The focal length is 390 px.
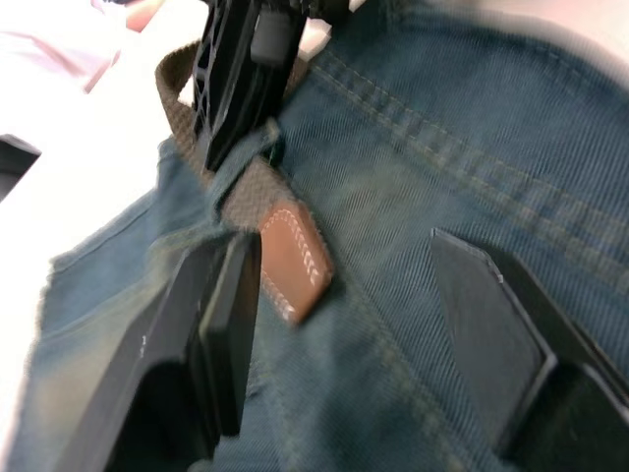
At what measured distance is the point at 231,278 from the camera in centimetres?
7.0

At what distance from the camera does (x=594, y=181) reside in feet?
0.301

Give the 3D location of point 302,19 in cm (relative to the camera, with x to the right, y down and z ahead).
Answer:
(-0.4, -8.4, 14.9)

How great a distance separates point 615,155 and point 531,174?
18 millimetres

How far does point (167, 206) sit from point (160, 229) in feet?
0.045

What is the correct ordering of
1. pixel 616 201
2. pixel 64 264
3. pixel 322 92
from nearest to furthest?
pixel 616 201 → pixel 322 92 → pixel 64 264

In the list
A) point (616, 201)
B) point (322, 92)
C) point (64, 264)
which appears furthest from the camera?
point (64, 264)

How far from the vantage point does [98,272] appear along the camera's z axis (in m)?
0.264

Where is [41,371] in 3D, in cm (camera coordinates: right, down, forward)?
(-18.2, 9.1, 25.5)

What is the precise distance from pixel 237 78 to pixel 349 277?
90 millimetres

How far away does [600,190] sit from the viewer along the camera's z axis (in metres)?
0.090

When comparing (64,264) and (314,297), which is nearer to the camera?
(314,297)

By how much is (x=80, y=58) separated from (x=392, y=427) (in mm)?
896

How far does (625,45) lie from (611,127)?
0.072 feet

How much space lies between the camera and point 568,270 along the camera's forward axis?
0.088 m

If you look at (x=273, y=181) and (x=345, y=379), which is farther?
(x=273, y=181)

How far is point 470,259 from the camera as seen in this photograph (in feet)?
0.260

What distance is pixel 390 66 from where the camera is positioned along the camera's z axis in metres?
0.145

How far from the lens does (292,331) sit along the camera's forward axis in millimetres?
124

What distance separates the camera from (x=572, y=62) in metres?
0.103

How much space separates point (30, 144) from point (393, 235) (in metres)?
0.733

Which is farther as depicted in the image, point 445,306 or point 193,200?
point 193,200

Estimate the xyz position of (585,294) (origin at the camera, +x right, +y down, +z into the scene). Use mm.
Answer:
(60, 13, 84)
